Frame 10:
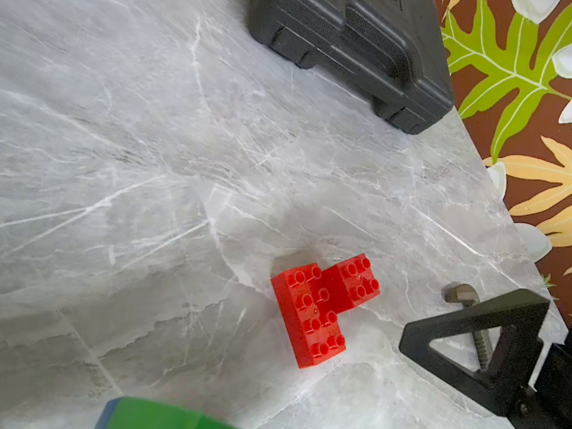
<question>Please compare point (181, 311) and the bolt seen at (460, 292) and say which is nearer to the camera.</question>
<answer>point (181, 311)</answer>
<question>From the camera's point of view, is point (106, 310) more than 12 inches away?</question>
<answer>No</answer>
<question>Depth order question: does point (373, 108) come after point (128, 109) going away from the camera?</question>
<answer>Yes</answer>
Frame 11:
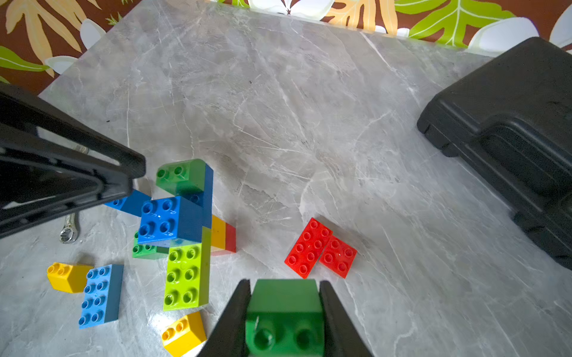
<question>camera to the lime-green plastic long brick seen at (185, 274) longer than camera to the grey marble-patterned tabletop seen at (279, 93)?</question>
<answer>No</answer>
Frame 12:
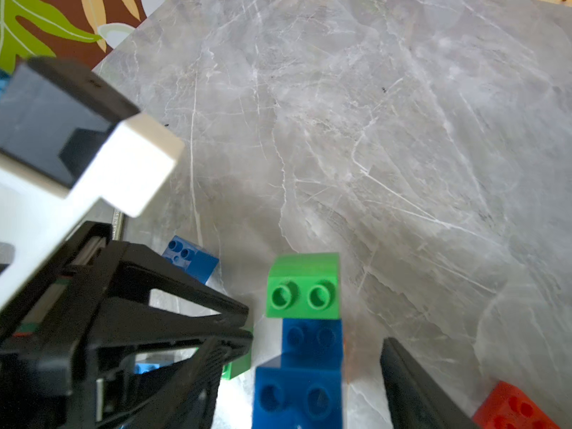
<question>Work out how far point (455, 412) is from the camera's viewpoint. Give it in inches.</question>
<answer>2.4</answer>
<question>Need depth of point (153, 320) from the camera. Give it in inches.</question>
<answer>4.5</answer>
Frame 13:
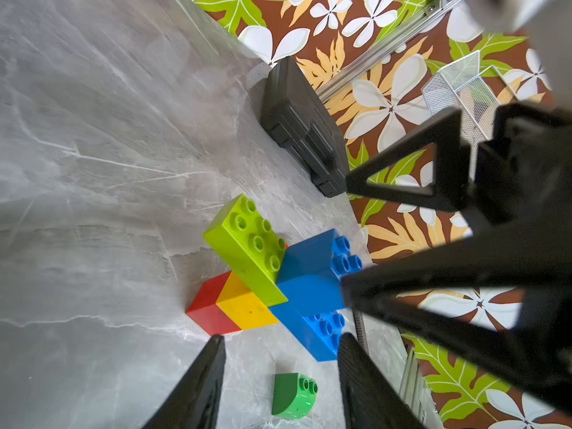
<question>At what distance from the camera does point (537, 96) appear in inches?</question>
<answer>20.4</answer>
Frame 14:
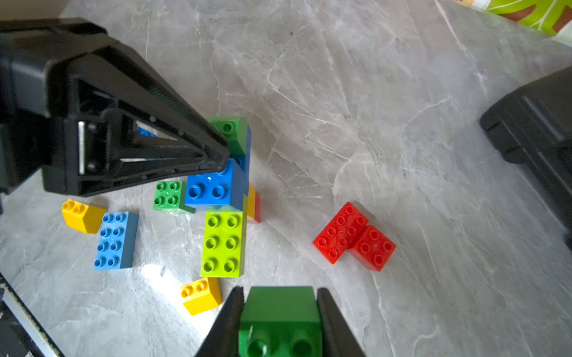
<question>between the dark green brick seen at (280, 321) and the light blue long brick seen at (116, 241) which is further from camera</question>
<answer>light blue long brick</answer>
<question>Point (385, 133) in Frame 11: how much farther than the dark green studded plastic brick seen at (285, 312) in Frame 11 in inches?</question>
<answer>9.4</answer>
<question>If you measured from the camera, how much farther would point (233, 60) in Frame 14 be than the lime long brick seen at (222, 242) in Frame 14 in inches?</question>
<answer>7.1</answer>
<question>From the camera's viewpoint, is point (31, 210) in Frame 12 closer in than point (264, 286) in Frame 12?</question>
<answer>Yes</answer>
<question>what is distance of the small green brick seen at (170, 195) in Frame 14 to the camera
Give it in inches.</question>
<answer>9.7</answer>
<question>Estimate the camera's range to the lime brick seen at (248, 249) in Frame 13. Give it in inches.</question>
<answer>5.5</answer>
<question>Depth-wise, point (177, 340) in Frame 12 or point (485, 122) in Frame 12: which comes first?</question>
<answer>point (177, 340) in Frame 12</answer>
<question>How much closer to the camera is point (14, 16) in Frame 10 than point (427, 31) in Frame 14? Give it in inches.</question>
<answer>4.0</answer>
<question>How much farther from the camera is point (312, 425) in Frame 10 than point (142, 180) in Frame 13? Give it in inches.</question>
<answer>1.6</answer>
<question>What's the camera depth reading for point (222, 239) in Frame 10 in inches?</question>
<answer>10.3</answer>
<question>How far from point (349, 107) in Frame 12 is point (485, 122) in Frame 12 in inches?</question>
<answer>5.6</answer>
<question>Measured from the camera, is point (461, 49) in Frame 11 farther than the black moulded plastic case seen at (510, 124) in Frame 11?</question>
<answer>Yes</answer>
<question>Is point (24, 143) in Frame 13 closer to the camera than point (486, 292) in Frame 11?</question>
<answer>Yes</answer>
